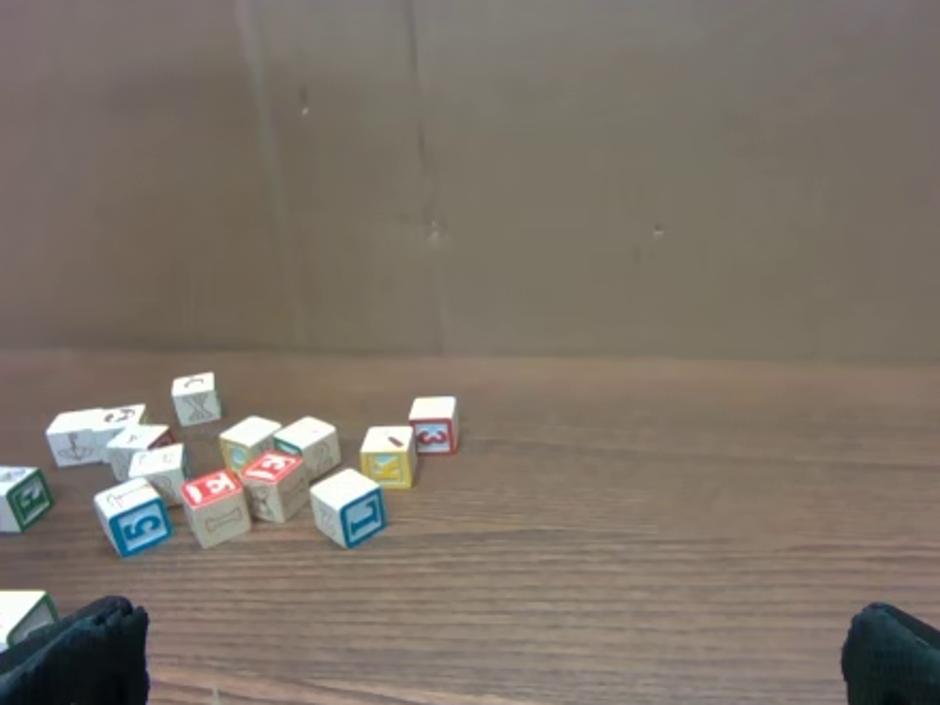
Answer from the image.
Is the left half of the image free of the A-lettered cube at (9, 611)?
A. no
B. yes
A
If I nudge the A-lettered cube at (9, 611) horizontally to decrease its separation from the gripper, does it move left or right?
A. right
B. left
A
